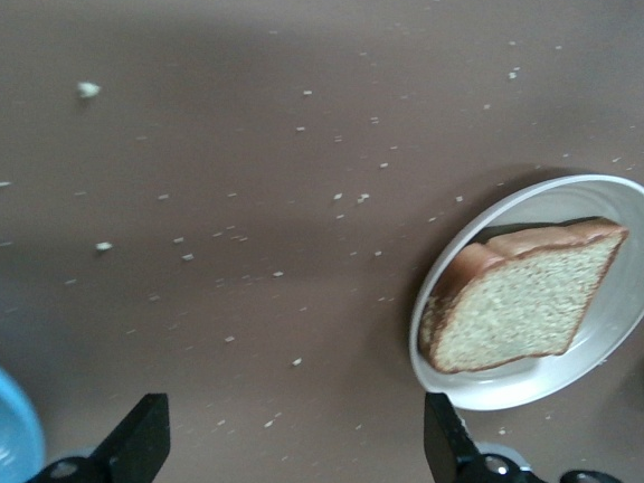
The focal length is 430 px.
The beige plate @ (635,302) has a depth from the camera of 33 cm.
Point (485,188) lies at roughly 27 cm from the camera.
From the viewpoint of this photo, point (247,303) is 27 cm away.
